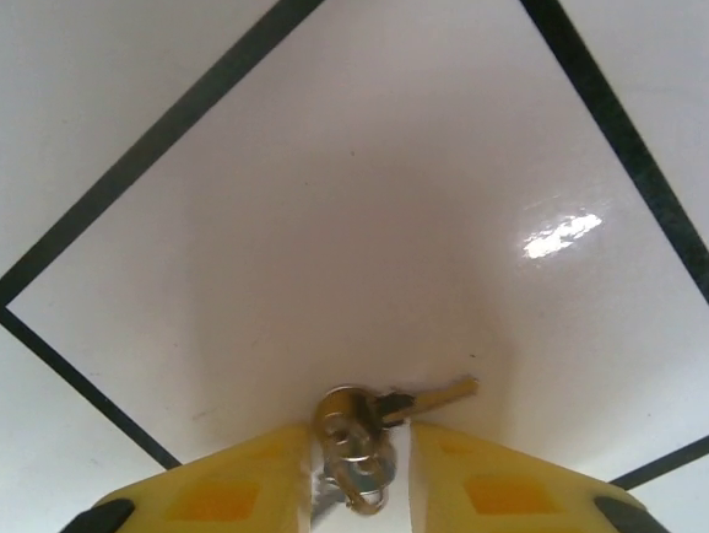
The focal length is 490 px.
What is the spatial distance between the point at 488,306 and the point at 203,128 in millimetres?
53

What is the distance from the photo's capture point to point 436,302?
8.0 cm

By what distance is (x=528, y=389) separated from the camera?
8.5 cm

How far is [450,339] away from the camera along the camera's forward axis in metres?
0.083

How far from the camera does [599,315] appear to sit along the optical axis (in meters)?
0.079

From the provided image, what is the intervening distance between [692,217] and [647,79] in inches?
0.87

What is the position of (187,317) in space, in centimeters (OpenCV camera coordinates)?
(-2.9, 0.9, 8.4)

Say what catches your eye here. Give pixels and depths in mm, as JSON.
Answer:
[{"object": "key", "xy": [350, 420], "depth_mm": 86}]

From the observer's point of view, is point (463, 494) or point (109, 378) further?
point (109, 378)

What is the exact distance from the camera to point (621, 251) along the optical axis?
7.5 cm

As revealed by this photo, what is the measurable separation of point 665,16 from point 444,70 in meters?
0.029

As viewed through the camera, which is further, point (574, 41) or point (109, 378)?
point (109, 378)

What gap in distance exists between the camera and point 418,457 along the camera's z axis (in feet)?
0.249

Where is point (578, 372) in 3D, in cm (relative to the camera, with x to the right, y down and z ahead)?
(3.9, 1.8, 8.3)

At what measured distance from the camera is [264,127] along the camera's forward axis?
0.234 ft

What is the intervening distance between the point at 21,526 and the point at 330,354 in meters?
0.086

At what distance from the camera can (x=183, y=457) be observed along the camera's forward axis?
0.316ft
